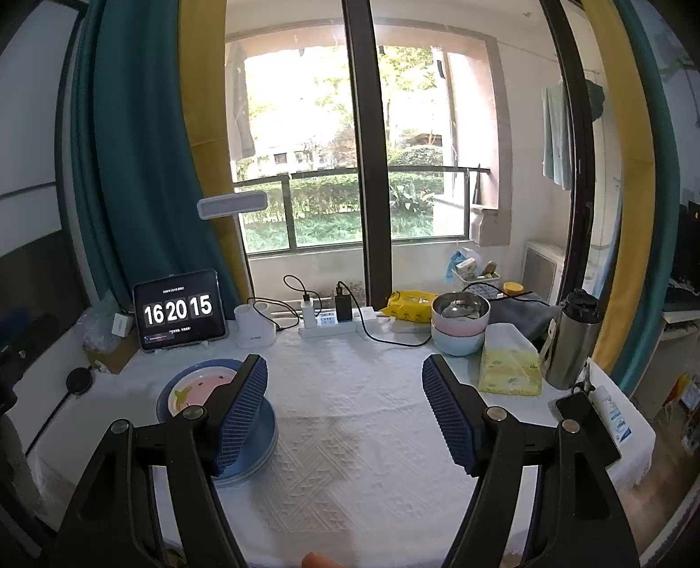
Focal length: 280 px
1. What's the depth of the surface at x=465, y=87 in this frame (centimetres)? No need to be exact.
roughly 187 cm
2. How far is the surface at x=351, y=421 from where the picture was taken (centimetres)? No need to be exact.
roughly 40 cm
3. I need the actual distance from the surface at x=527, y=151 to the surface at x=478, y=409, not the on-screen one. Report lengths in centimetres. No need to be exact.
roughly 262 cm
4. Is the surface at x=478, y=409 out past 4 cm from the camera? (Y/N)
Y
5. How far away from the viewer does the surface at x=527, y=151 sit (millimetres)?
roughly 1846 mm
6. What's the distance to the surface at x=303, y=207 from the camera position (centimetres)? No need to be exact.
roughly 208 cm
